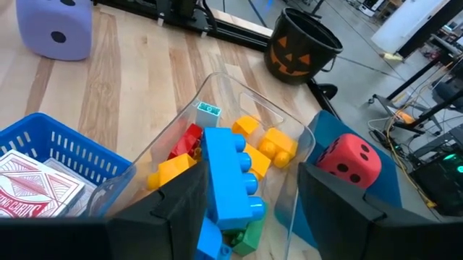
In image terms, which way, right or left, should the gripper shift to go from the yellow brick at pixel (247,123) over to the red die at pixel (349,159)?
right
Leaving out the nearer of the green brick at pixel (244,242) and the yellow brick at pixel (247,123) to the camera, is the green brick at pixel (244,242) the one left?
no
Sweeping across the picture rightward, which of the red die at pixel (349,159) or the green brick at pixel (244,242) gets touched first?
the green brick
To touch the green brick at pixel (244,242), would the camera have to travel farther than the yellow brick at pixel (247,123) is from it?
no
